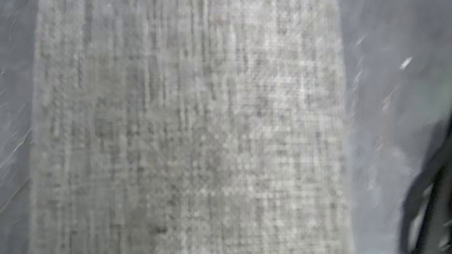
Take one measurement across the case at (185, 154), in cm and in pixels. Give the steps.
Real size ≈ 5.9 cm
Opposite edges: (31, 178), (346, 130)
Size in the image = √((346 − 31)² + (178 − 130)²) = 319 px
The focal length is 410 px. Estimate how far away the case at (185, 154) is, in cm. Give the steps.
Distance from the camera = focal length × real size / size in the image = 410 × 5.9 / 319 = 7.6 cm
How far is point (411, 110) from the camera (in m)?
0.321
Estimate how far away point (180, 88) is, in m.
0.070
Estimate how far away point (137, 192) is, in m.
0.069
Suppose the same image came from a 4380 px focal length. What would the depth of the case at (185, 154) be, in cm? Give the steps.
Distance from the camera = focal length × real size / size in the image = 4380 × 5.9 / 319 = 81.0 cm
